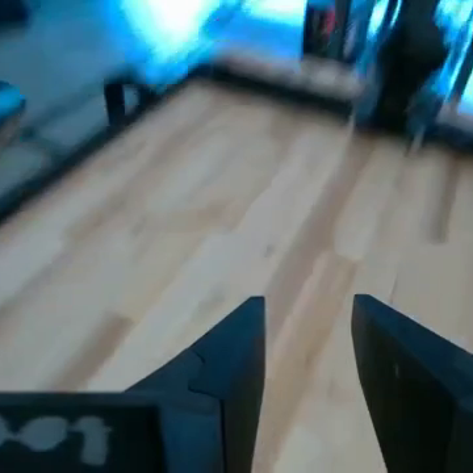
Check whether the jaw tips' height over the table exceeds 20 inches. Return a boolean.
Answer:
false
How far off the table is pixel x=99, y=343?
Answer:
0.0 inches
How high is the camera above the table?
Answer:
14.2 inches
